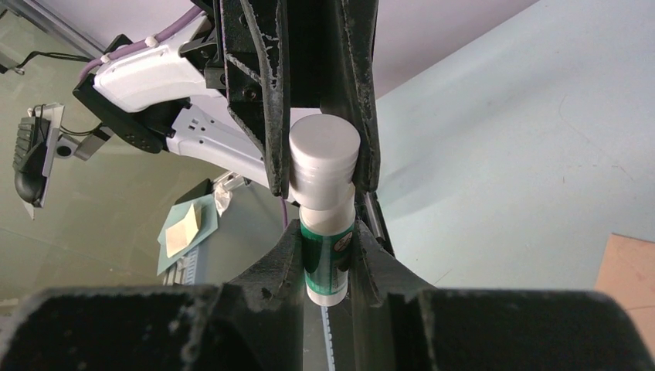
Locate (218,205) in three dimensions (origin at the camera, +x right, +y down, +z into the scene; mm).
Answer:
(-283, 48, 842)

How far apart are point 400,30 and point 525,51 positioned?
0.232 meters

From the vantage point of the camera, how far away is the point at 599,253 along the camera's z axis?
14.51 inches

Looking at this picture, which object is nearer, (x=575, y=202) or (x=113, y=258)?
(x=575, y=202)

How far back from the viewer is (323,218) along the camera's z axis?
103 millimetres

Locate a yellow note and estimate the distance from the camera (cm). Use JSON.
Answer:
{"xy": [183, 233], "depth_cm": 84.9}

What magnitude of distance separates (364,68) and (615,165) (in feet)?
1.496

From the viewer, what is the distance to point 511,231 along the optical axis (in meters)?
0.434

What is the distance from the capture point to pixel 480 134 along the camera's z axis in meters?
0.532

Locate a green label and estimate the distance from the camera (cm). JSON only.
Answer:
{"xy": [327, 259], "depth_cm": 9.7}

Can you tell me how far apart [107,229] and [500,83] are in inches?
58.81

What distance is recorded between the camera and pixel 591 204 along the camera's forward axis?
39.6 centimetres

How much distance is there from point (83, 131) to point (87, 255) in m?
0.951

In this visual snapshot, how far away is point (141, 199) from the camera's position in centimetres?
132.5

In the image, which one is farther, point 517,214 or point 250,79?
point 517,214

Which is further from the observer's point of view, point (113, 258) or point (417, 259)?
point (113, 258)

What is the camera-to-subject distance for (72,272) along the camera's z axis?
1431 millimetres

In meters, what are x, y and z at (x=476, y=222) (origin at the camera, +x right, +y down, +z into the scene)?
(0.206, 0.051, 0.466)

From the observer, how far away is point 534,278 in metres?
0.393
